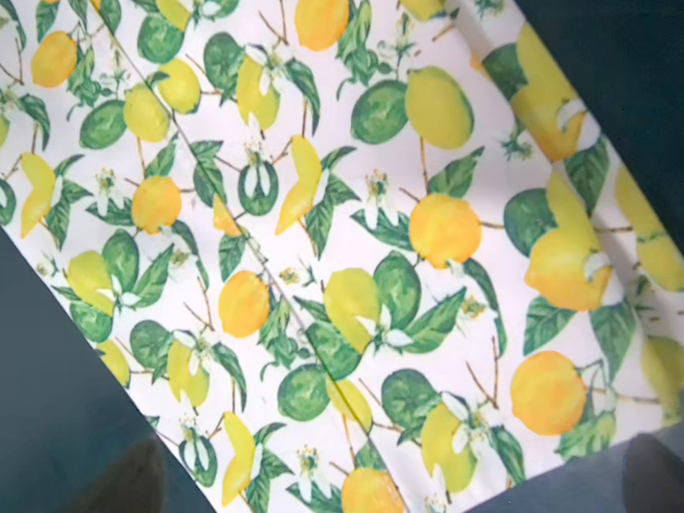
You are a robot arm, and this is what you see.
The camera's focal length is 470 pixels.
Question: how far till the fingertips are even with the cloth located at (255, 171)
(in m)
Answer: 0.102 meters

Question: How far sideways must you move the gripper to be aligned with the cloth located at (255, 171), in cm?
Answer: 5.0 centimeters to the left

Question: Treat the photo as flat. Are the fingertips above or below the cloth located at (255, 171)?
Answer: below

